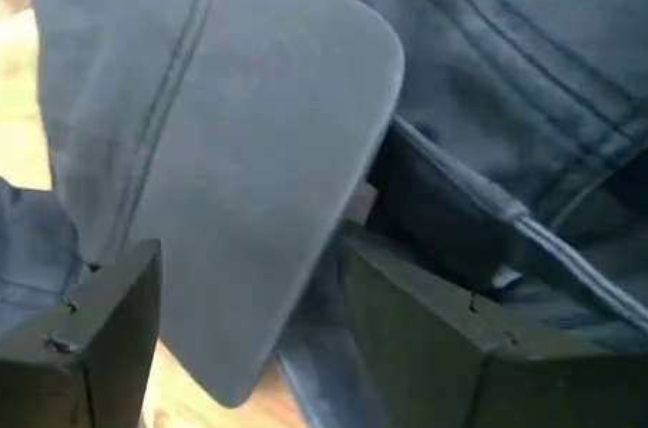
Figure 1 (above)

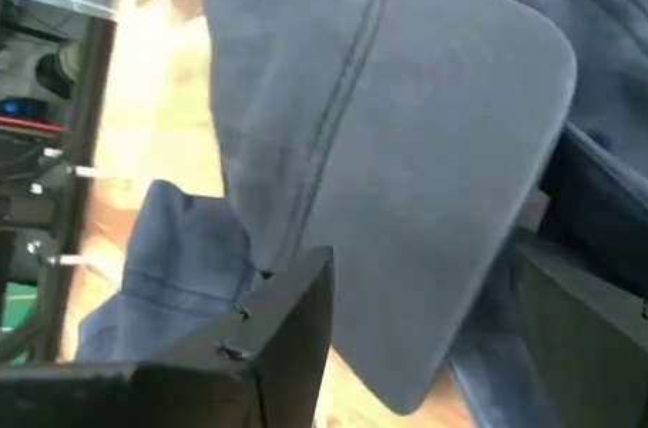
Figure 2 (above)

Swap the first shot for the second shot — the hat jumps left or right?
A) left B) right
B) right

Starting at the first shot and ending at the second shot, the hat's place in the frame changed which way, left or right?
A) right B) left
A) right

